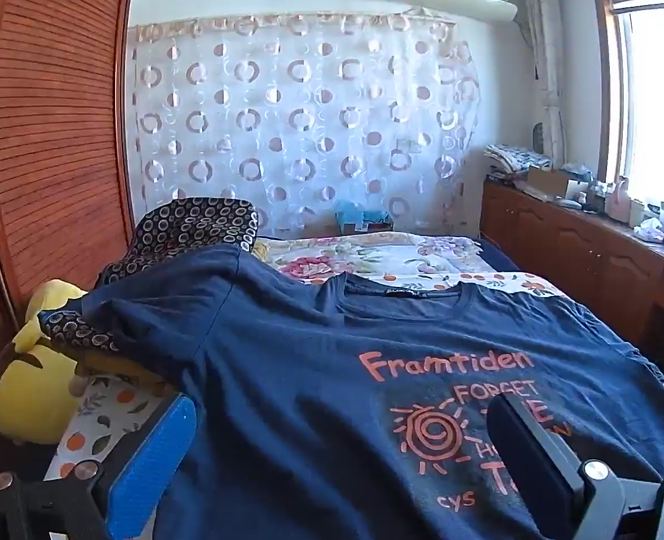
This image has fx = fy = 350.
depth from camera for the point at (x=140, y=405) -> 0.28 m
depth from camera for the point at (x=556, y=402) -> 0.27 m
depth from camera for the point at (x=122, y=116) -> 1.08 m
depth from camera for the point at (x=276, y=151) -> 2.08 m
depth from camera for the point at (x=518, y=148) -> 2.06 m
